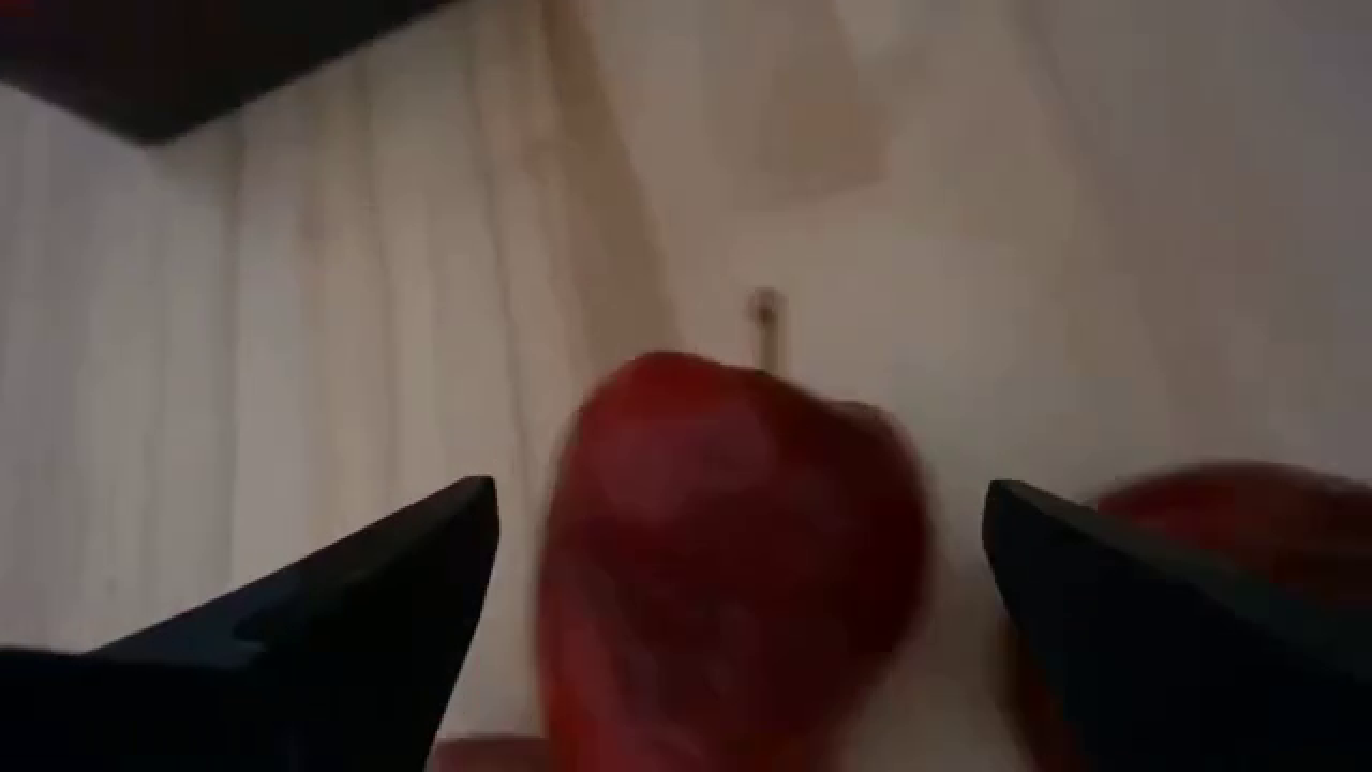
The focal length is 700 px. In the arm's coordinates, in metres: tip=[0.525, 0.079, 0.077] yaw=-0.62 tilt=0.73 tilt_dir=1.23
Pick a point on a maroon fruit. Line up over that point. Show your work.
Maroon fruit: at (729, 560)
Spot straight below the gripper: (755, 513)
Error right in the picture ~ -0.004 m
Error up in the picture ~ -0.008 m
Picture right, in the arm's axes = (cos(yaw), sin(yaw)) = (cos(-0.62), sin(-0.62)) = (0.814, -0.581)
Picture up, in the arm's axes = (-sin(yaw), cos(yaw)) = (0.581, 0.814)
Move = error right * picture right + error up * picture up = -0.004 * (0.814, -0.581) + (-0.008) * (0.581, 0.814) = (-0.008, -0.004) m
New position = tip + move = (0.525, 0.079) + (-0.008, -0.004) = (0.517, 0.075) m
Distance to move = sqrt((-0.008)**2 + (-0.004)**2) = 0.009 m
Already lined up (within 0.02 m)? 0.009 < 0.02, so yes
